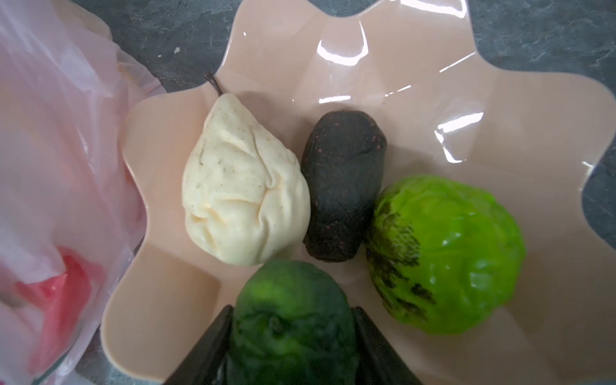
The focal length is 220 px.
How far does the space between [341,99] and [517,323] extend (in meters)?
0.16

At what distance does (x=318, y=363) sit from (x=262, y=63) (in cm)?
14.1

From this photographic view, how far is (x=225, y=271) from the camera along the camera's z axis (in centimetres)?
13.6

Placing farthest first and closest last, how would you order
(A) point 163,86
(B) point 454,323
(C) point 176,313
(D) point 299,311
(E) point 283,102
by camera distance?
(A) point 163,86 > (E) point 283,102 > (C) point 176,313 > (B) point 454,323 > (D) point 299,311

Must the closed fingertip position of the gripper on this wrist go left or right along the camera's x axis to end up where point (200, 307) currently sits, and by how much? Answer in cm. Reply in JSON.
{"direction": "left", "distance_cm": 5.3}

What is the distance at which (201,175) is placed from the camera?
9.6 cm

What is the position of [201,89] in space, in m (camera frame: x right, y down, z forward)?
(-0.054, -0.056, 0.125)

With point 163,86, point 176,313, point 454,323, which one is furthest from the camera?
point 163,86

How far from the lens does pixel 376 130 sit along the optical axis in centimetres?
12.0

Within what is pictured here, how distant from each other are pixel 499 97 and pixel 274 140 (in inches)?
5.24

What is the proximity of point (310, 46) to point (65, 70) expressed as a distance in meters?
0.12

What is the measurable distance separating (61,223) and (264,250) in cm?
8.5

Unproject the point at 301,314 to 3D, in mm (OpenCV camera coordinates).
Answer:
(2, 36, 68)

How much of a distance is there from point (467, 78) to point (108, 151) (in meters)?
0.20

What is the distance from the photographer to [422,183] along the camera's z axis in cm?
10.5

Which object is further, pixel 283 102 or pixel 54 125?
pixel 283 102

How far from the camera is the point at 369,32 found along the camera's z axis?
132mm

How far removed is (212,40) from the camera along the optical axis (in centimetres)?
19.6

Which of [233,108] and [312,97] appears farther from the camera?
[312,97]

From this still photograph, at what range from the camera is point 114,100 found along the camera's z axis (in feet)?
0.33

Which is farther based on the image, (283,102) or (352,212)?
(283,102)

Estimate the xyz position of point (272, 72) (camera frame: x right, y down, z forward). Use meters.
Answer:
(-0.014, -0.071, 0.136)

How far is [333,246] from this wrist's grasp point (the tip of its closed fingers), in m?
0.04

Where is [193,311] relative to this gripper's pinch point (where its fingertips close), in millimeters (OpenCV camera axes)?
(-55, 11, 25)

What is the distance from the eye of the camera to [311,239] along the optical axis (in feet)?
0.40

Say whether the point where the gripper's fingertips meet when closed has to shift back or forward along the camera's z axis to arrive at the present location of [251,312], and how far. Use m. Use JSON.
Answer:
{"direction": "back", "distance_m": 0.023}

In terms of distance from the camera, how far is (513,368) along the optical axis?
4.31 inches
